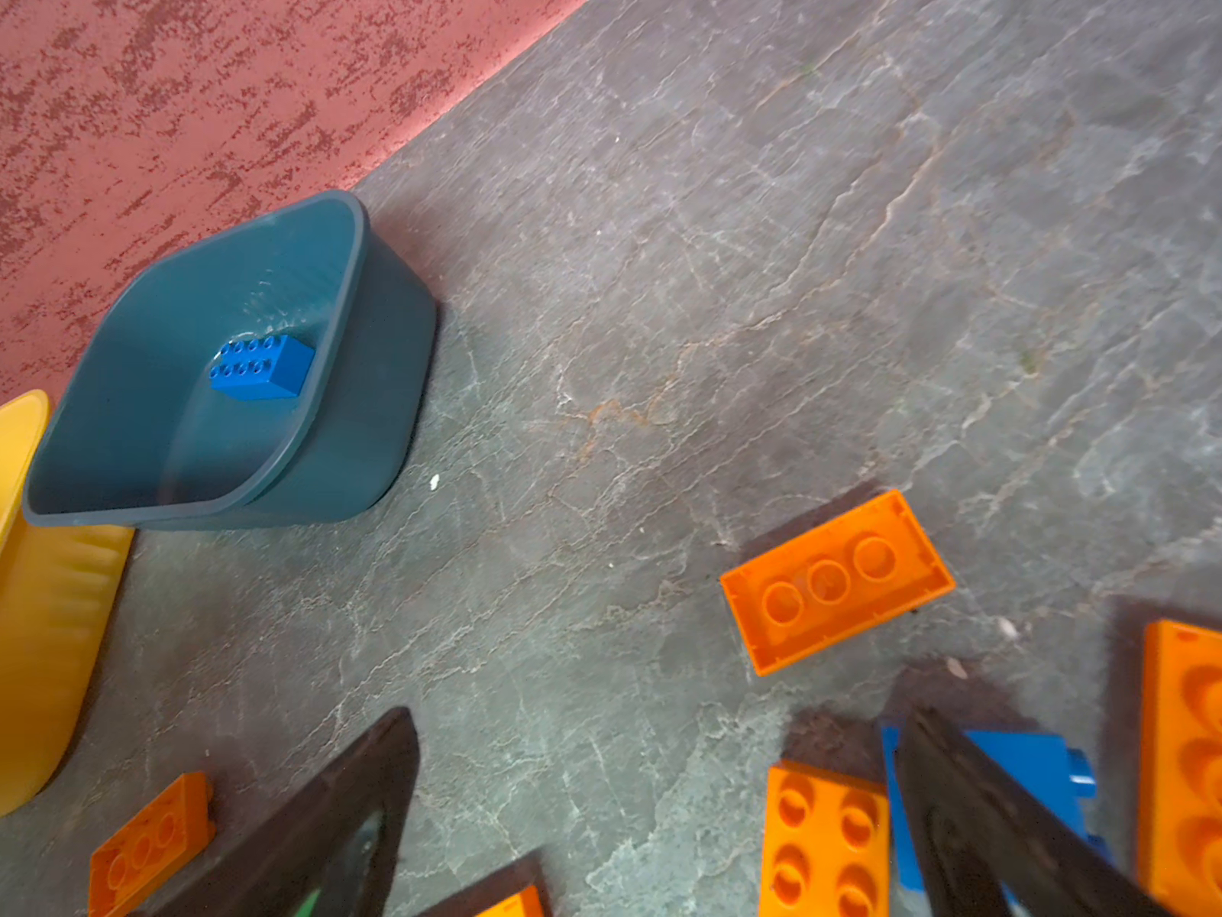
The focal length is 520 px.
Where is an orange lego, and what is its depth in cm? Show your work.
Position in the image: (861, 571)
Edges: (739, 627), (927, 538)
Span in pixels = sqrt((927 - 739)**2 + (627 - 538)**2) = 208 px
Actual span ~ 6.4 cm
Depth = focal length * actual span / span in pixels = 520 * 6.4 / 208 = 16.0 cm
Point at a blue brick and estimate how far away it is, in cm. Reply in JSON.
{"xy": [260, 371], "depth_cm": 31.5}
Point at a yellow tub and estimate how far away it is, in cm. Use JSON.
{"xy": [51, 594], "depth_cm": 30.1}
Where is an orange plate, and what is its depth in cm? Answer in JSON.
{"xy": [825, 845], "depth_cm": 13.7}
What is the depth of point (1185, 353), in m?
0.158
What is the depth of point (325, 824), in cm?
7.1
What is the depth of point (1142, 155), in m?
0.182
